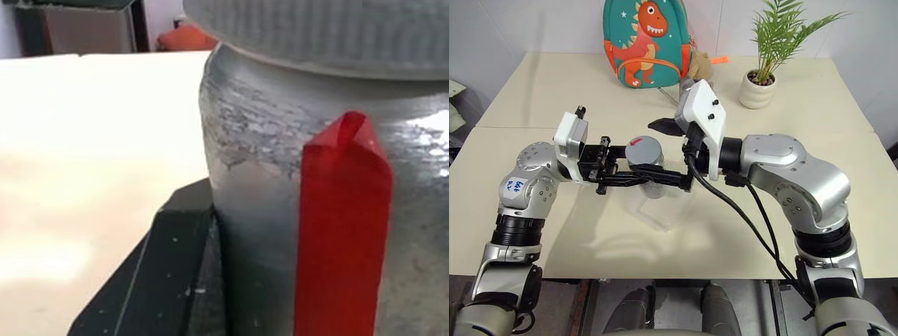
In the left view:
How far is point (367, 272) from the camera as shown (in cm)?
6.4

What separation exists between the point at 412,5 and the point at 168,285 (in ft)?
0.13

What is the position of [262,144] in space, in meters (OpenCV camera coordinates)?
(0.004, -0.003, 0.066)

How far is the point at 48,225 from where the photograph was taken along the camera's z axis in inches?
17.41

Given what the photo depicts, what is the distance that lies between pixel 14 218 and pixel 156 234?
0.40 meters

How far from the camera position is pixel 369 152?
5.9 cm

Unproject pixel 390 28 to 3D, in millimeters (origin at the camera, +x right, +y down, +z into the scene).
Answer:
(16, -13, 55)

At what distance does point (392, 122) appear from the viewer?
60mm

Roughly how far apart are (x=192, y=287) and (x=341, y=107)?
25 millimetres

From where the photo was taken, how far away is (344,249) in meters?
0.06

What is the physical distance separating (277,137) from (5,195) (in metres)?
0.45

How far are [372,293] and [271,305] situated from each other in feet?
0.04

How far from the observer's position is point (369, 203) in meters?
0.06

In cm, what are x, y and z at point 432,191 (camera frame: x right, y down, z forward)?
(2.1, 0.2, 6.0)

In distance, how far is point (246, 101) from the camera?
2.62 inches

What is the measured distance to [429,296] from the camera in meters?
0.07

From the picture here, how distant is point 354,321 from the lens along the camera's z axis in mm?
67
